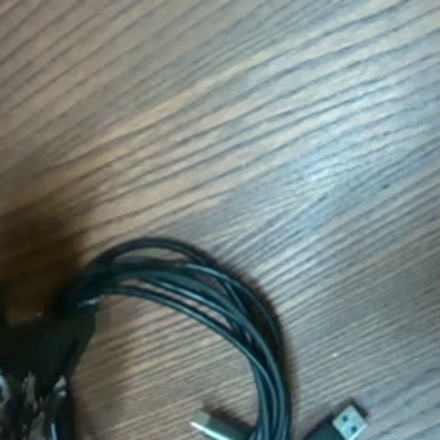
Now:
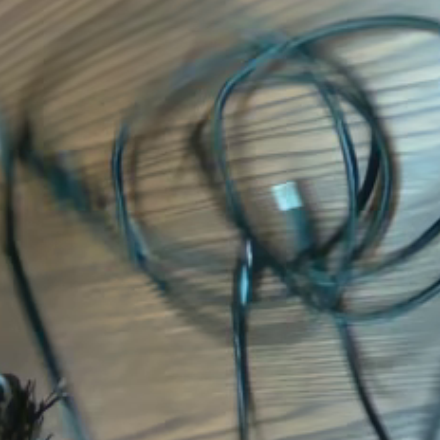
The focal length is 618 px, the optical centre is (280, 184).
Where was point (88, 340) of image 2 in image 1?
out of view
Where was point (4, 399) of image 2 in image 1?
on the gripper
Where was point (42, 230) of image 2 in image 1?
out of view
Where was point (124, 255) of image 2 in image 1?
out of view
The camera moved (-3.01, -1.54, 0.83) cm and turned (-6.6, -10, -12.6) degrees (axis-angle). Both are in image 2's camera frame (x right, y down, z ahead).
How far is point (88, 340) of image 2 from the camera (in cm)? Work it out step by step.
In image 1: out of view, so can't triangulate
Estimated depth ≈ 35.7 cm
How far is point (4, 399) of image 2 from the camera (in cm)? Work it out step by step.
In image 1: it moves with the camera, so can't triangulate
Estimated depth ≈ 8.3 cm
